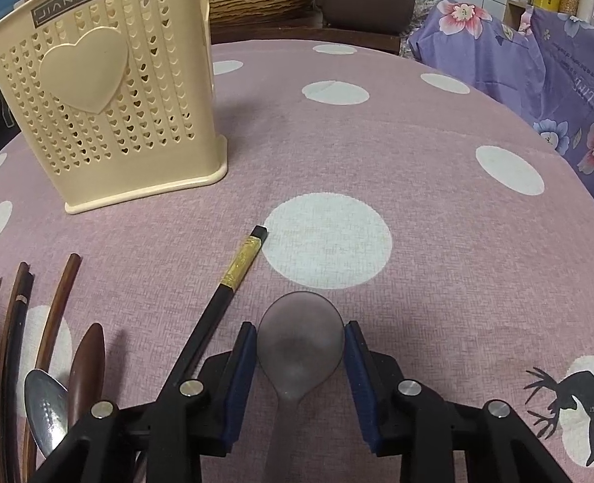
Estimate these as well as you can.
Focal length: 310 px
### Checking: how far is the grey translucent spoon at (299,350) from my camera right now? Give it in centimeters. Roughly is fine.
Around 10 centimeters.

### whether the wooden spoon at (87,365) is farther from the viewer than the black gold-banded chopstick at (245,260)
No.

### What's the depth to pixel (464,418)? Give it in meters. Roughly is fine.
Around 0.06 meters.

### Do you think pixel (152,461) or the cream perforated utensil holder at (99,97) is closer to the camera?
Pixel (152,461).

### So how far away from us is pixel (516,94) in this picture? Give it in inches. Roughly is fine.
Around 20 inches.

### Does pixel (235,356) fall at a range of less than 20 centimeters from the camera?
Yes.

